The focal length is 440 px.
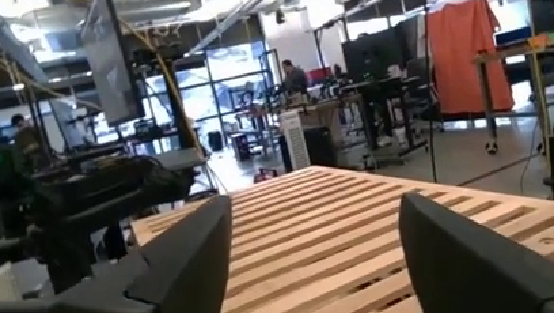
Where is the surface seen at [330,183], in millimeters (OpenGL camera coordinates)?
(60, -29, -493)

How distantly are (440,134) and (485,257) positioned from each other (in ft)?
19.951

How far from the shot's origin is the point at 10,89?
478.6 cm

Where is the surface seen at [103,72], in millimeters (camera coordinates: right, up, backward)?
(-538, 260, -1344)

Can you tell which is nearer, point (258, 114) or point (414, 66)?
point (414, 66)

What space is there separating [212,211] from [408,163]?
4.792 m

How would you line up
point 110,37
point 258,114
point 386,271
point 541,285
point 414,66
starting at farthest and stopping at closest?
point 258,114 → point 414,66 → point 110,37 → point 386,271 → point 541,285

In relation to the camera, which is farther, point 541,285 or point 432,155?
point 432,155

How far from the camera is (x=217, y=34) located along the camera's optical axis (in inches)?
208.42

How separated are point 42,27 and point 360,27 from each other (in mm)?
3684

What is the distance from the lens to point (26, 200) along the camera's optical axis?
0.679m

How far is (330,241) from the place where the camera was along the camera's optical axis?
31.9cm

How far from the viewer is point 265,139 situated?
17.628 feet

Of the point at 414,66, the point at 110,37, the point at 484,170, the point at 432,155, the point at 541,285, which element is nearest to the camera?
the point at 541,285

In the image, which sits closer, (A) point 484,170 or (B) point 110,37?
(B) point 110,37

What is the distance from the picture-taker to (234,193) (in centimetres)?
55.2

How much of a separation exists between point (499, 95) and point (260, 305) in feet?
15.887

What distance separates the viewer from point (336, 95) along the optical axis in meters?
5.372

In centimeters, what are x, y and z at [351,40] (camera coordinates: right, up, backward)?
(89.8, 141.4, -525.8)

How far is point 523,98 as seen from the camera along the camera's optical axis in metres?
4.696

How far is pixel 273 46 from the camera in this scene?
211.52 inches

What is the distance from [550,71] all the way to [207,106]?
3.608 meters

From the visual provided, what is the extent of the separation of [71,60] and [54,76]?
25.0cm
